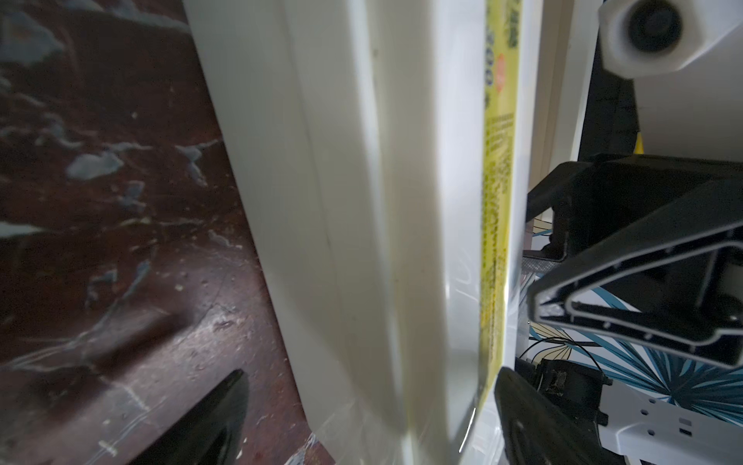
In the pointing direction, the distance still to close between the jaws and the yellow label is 1 cm.
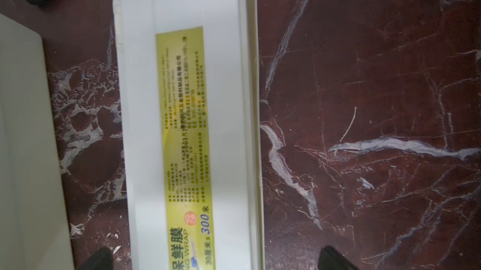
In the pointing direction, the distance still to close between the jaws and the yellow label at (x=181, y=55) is 7 cm.
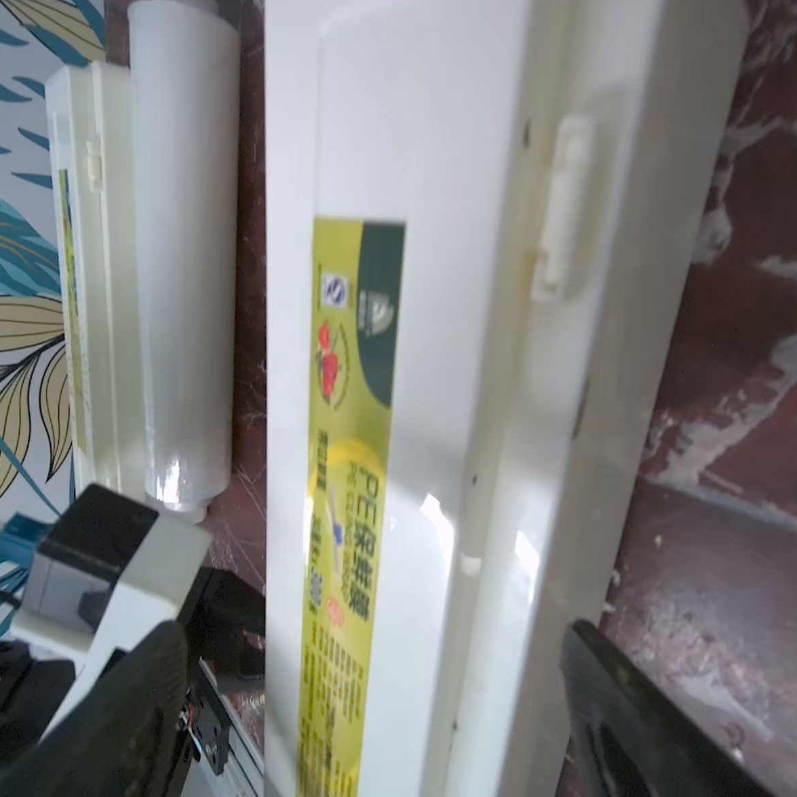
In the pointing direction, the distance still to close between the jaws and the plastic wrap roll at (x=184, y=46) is 26 cm.
